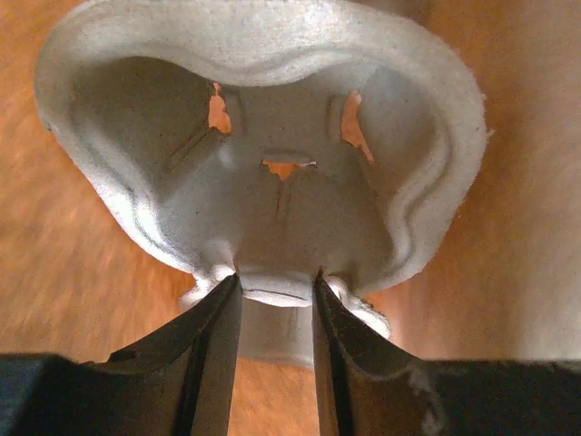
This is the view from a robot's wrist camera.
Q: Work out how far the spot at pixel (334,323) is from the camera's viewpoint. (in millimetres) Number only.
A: 89
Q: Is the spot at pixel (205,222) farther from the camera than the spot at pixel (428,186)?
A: Yes
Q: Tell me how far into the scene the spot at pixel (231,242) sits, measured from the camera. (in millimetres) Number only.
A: 137
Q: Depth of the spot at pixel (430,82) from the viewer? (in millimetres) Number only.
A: 77
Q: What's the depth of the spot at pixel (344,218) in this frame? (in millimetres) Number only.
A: 131
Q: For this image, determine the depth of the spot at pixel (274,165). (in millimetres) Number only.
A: 136
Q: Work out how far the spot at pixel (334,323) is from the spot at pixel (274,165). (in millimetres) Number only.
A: 69
